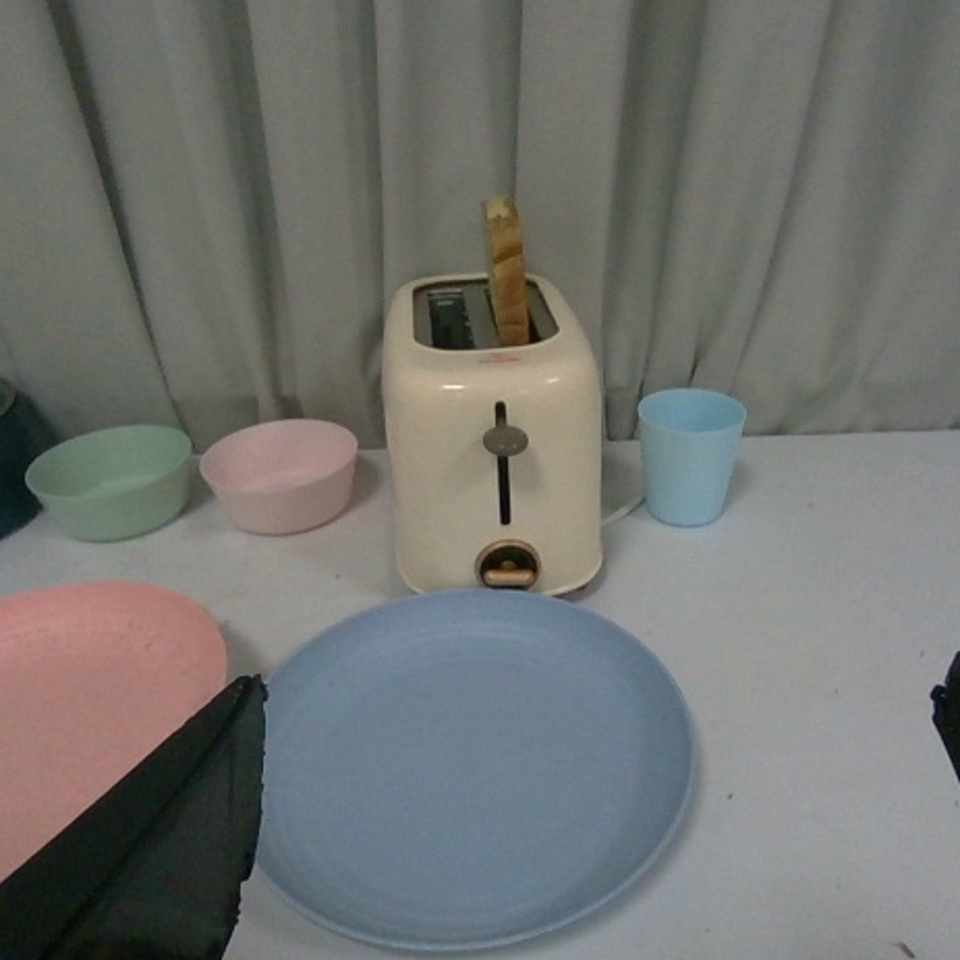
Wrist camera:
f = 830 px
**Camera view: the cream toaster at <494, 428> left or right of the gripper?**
left

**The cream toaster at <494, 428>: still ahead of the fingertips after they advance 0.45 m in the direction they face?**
no

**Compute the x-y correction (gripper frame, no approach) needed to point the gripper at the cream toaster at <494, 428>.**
left: 14 mm and down: 129 mm

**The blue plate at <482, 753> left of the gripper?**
yes

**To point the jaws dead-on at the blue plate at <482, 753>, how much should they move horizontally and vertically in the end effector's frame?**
left: 20 mm and down: 261 mm

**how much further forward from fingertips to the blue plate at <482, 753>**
227 mm

